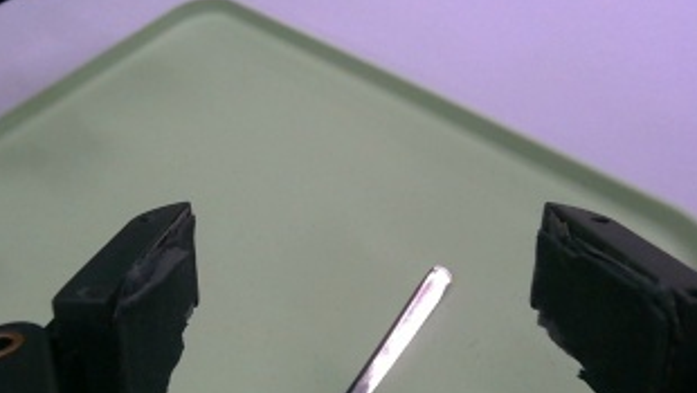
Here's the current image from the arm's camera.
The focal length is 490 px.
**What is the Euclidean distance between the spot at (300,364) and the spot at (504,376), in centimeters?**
8 cm

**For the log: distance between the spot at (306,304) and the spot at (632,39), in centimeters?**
25 cm

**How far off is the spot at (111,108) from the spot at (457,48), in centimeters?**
23 cm

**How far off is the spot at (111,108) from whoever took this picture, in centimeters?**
32 cm

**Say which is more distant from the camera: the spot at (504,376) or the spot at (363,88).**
the spot at (363,88)

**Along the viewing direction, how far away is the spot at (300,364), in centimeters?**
20 cm

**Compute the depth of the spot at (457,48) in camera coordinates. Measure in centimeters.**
31 cm

